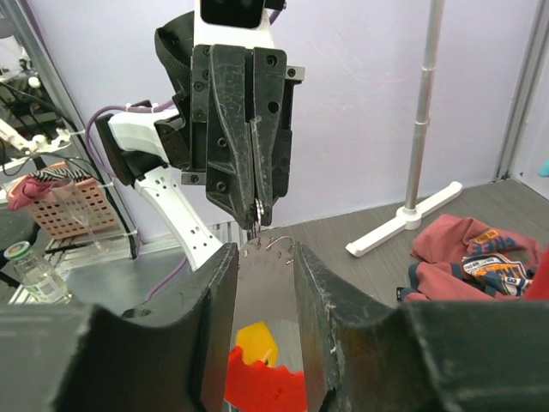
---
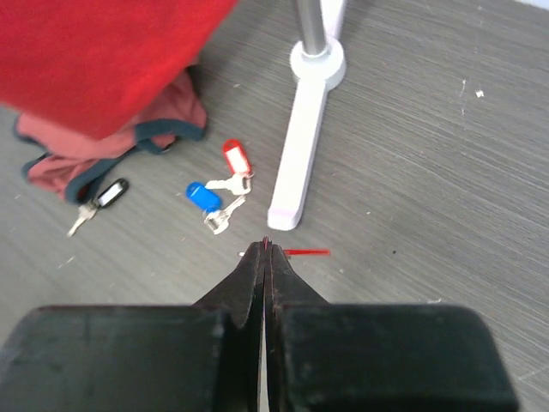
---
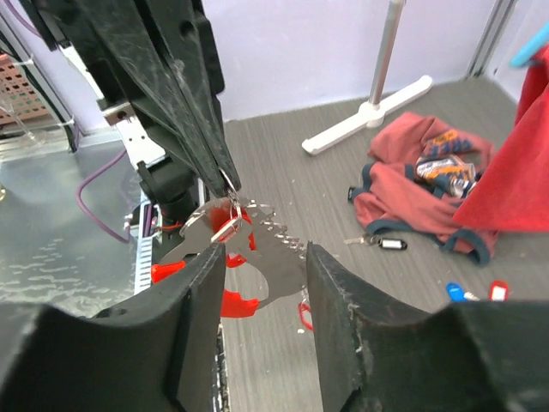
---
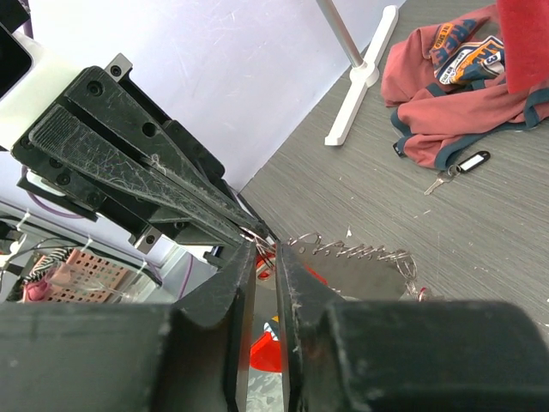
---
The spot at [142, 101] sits 20.1cm from the camera.
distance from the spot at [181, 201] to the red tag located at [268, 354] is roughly 9.9cm
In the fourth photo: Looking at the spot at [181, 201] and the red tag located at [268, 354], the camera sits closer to the spot at [181, 201].
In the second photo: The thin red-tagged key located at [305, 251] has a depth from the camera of 34.6cm.
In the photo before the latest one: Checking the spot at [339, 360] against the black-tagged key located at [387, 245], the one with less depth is the spot at [339, 360].
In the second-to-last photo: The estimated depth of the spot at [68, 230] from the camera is 64.0cm.
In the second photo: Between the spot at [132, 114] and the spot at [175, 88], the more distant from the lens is the spot at [175, 88].
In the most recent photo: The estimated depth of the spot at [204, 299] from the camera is 8.4cm.
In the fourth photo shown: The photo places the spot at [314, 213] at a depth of 64.1cm.
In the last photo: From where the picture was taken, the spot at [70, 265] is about 83.6cm away.
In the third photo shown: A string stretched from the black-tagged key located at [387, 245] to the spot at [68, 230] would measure 58.8cm.
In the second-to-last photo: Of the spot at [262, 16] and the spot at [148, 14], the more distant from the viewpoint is the spot at [262, 16].
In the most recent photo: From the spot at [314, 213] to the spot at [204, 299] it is 56.7cm.
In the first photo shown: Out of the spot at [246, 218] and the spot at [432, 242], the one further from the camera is the spot at [432, 242].
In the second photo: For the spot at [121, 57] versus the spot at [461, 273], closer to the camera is the spot at [121, 57].
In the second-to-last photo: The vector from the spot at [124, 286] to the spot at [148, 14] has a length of 49.5cm.
